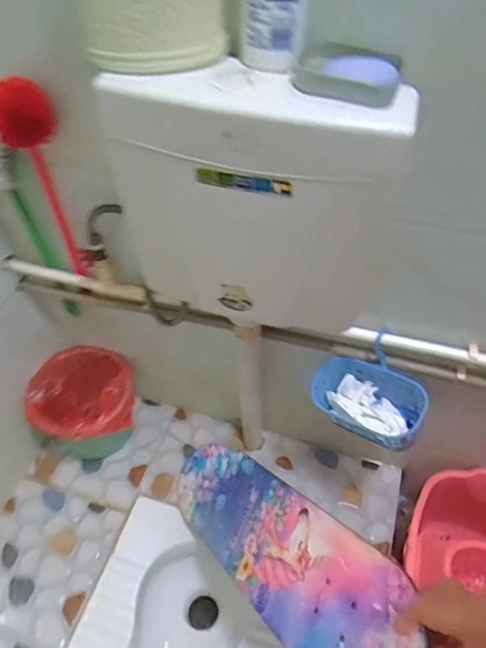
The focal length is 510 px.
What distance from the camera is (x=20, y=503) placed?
3.932ft

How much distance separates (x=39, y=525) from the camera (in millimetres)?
1165

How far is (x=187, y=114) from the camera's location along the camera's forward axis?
553mm

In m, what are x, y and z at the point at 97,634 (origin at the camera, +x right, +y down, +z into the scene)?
(-0.293, 0.625, 1.035)

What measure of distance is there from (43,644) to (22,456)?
415mm

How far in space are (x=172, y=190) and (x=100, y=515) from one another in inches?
33.22

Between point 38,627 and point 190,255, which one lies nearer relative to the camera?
point 190,255

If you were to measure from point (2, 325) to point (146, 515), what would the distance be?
555mm

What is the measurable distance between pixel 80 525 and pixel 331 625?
0.670 metres

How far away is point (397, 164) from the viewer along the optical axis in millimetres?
544

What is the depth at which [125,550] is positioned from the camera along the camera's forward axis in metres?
1.140

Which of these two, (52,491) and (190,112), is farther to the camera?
(52,491)

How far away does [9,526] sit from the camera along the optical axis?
1162 millimetres

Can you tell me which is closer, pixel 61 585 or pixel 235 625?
pixel 61 585

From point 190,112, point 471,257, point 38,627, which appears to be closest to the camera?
point 190,112

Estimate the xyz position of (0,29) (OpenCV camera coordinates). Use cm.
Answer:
(-33.2, -40.5, 70.7)

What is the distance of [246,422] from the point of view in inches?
50.82

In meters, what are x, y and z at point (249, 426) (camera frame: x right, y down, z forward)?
(0.016, 0.257, 1.293)

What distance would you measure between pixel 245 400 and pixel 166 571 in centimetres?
46.1

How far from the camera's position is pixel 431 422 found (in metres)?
1.157

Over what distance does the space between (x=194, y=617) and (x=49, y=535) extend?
0.392m

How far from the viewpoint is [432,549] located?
1001 mm

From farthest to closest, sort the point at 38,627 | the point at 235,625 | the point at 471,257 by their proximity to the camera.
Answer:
the point at 235,625, the point at 38,627, the point at 471,257
